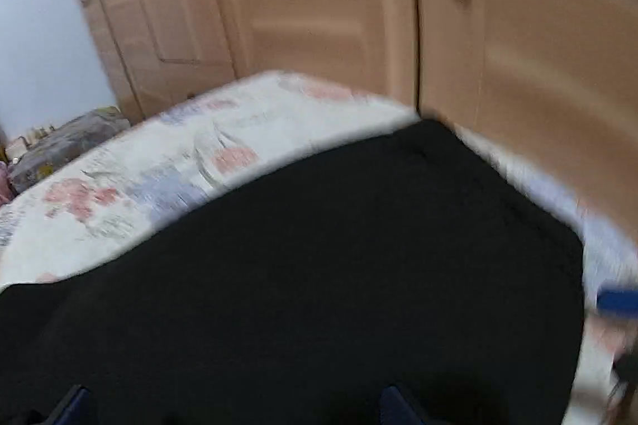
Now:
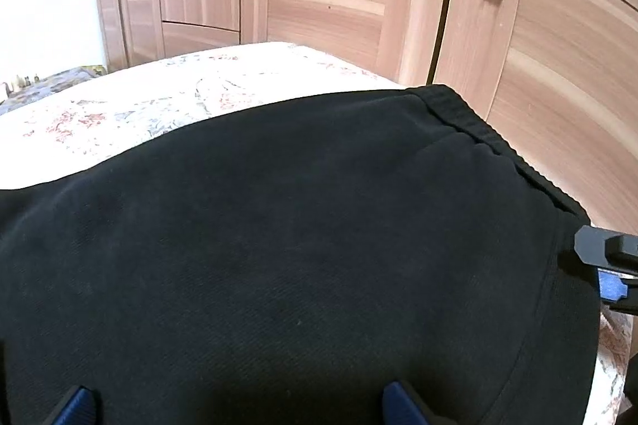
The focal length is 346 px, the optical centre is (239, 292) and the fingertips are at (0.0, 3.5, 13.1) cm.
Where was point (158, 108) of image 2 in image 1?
[164, 177]
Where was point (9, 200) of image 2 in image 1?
[50, 294]
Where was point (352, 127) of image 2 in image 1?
[344, 184]
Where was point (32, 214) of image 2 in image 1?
[71, 306]
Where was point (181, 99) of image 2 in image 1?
[185, 164]
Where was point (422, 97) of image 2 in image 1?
[408, 140]
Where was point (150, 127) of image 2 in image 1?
[159, 201]
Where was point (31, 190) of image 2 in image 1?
[67, 283]
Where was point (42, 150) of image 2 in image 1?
[67, 231]
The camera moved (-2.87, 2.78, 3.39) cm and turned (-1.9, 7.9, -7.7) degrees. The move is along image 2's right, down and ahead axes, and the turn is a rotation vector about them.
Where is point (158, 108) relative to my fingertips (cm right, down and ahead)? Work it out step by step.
Match in image 1: (164, 177)
Lens distortion: too large to triangulate
Depth ≈ 26.8 cm
Right of the camera ≈ -7.2 cm
Down from the camera ≈ -16.3 cm
From the fingertips = (right, down, depth) − fingertips = (-7.2, -16.3, 26.8) − (0.0, 3.5, 13.1) = (-7.2, -19.8, 13.7) cm
If I closed now, would that point be between the fingertips? no
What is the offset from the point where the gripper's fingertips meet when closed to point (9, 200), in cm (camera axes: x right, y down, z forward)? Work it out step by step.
Match in image 1: (50, 294)
Lens distortion: too large to triangulate
Depth ≈ 16.0 cm
Right of the camera ≈ -13.1 cm
Down from the camera ≈ -5.2 cm
From the fingertips = (right, down, depth) − fingertips = (-13.1, -5.2, 16.0) − (0.0, 3.5, 13.1) = (-13.1, -8.7, 2.9) cm
If I closed now, would that point be between the fingertips? no
